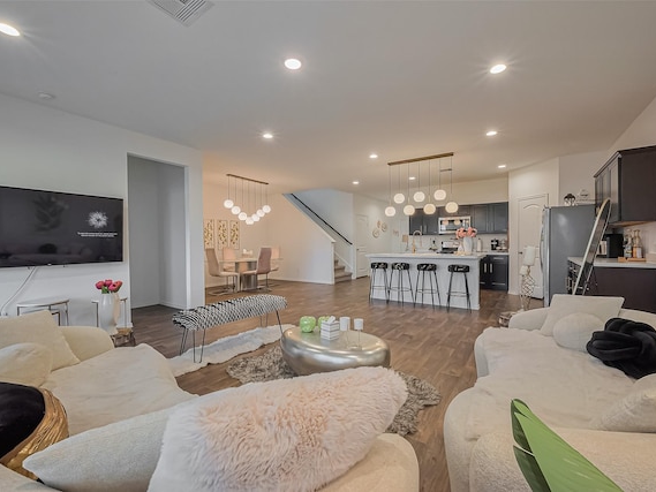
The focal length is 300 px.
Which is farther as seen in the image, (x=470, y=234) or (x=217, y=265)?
(x=217, y=265)

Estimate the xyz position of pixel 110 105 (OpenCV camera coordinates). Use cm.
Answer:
(-255, -165, 347)

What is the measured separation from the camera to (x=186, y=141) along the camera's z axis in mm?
4695

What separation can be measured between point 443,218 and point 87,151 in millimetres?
8113

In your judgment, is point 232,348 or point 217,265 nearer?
point 232,348

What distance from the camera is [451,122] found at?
3.97 meters

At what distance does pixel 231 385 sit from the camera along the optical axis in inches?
104

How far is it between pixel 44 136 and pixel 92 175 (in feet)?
1.96

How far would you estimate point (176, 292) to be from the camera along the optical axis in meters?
5.70

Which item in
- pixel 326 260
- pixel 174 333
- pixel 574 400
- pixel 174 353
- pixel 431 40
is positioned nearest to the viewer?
pixel 574 400

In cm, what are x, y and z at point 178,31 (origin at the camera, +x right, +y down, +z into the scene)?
(-114, -164, 226)

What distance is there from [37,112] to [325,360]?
4.28 m

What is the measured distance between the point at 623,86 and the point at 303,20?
3404 millimetres

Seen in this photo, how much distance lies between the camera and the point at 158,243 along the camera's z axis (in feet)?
19.7

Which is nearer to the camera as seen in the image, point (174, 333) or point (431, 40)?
point (431, 40)

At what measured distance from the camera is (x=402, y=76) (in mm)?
2870

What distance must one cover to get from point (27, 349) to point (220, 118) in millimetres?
3139

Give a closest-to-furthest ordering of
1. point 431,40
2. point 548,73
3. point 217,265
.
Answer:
point 431,40, point 548,73, point 217,265

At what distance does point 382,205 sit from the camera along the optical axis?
1132 centimetres

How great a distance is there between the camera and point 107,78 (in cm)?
291

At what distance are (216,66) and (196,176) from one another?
2724 mm

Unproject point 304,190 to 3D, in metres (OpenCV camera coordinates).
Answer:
(-0.74, -1.81, 9.64)

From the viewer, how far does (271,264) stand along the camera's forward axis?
8816 millimetres
